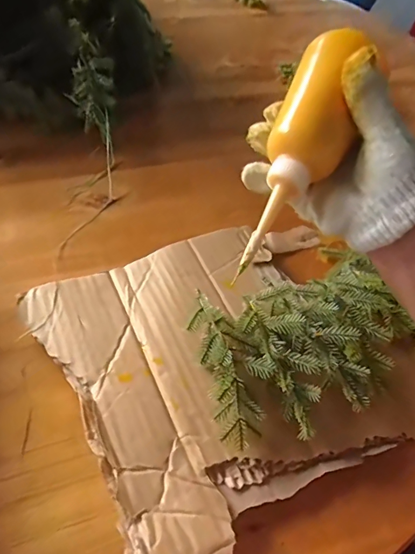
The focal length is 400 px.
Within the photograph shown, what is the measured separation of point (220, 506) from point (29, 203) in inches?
14.14

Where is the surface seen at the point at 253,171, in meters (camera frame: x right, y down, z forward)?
(0.035, -0.081, 0.315)

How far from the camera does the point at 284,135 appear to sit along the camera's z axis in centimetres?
29.3

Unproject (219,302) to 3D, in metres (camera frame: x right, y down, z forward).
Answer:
(0.011, 0.023, 0.352)

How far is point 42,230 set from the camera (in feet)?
1.34

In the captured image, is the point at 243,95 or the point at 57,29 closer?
the point at 57,29

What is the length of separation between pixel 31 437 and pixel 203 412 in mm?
124

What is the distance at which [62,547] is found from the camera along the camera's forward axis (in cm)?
24.4

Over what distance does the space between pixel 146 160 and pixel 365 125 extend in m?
0.29

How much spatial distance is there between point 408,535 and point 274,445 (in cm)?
10.3

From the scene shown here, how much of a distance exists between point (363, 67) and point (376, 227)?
4.06 inches

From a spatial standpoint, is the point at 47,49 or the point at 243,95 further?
the point at 243,95

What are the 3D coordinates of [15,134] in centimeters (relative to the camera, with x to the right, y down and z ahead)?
(-24.0, -17.8, 50.6)

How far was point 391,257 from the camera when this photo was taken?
285 millimetres

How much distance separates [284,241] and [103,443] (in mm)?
261

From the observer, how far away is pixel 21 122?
20.22 inches

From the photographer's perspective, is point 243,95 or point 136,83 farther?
point 243,95

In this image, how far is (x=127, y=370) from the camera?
30.3 centimetres

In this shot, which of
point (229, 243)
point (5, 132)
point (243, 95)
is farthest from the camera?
point (243, 95)

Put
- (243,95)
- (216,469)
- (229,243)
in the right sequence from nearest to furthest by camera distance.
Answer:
(216,469) → (229,243) → (243,95)

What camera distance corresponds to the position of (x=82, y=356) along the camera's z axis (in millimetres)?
308

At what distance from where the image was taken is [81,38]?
510 mm

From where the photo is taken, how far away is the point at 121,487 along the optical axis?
24.5cm
